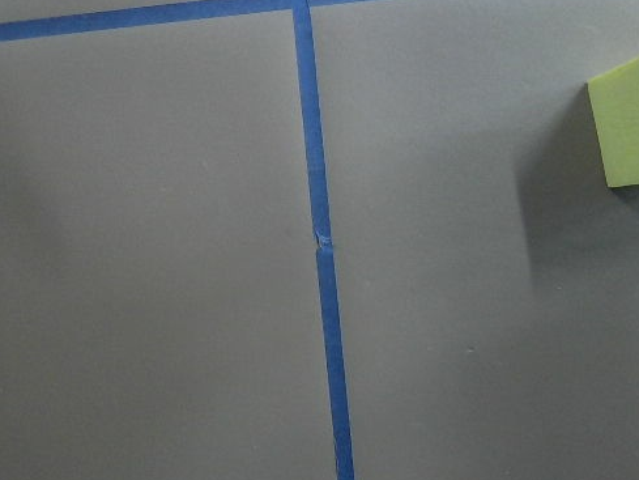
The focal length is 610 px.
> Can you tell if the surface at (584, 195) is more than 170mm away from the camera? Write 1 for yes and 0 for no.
1
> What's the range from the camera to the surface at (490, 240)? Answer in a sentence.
From the viewpoint of this photo, the surface at (490, 240) is 342mm away.
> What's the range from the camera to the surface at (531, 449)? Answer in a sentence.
The depth of the surface at (531, 449) is 350mm.
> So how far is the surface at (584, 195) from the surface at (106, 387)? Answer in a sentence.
Between the surface at (584, 195) and the surface at (106, 387), the distance is 288mm.
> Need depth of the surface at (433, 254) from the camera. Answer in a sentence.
The surface at (433, 254) lies at roughly 341mm from the camera.
